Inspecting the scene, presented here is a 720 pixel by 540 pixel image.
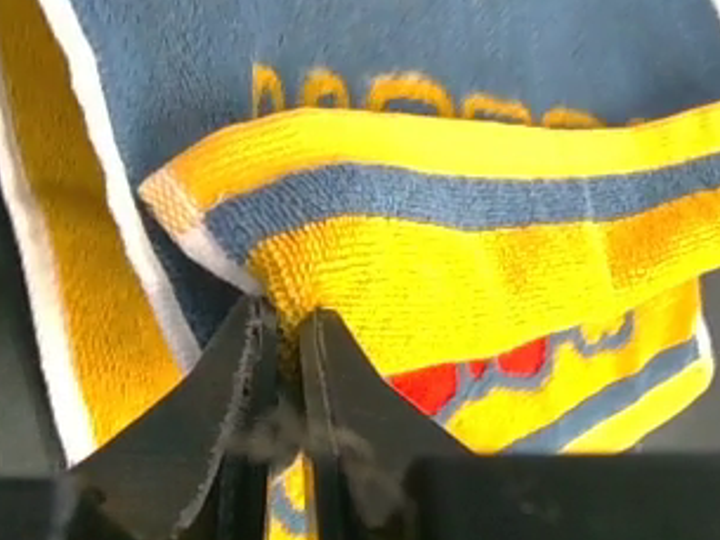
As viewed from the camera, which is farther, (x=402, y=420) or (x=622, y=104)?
(x=622, y=104)

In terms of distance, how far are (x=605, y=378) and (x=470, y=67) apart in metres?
0.12

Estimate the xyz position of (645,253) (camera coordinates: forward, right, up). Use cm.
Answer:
(24.0, 7.2, 0.4)

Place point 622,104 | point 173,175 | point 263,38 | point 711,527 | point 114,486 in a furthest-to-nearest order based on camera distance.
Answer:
point 622,104
point 263,38
point 173,175
point 114,486
point 711,527

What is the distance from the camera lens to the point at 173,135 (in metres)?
0.18

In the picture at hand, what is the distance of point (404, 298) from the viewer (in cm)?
17.3

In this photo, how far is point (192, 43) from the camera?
18.2cm

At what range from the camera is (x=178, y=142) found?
178 mm

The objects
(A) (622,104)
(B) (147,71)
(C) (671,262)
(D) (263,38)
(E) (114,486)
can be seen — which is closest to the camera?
(E) (114,486)

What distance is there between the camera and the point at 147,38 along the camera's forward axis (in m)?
0.17

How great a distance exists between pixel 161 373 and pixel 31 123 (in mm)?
55

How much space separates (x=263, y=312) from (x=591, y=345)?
18.2cm

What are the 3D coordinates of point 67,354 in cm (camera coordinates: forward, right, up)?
(17.5, -5.6, -1.6)

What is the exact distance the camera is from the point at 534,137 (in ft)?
0.72

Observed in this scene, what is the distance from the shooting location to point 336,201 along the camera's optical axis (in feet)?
0.53

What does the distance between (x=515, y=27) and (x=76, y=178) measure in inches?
5.34

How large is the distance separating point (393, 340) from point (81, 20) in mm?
82

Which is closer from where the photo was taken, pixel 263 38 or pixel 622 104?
pixel 263 38

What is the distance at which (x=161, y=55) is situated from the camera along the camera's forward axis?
0.576ft

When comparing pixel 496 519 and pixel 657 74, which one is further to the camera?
pixel 657 74

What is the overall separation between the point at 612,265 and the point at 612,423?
9.8 cm

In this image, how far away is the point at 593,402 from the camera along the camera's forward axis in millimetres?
305

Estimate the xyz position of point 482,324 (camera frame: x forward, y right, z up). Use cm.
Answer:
(19.8, 2.6, -1.1)
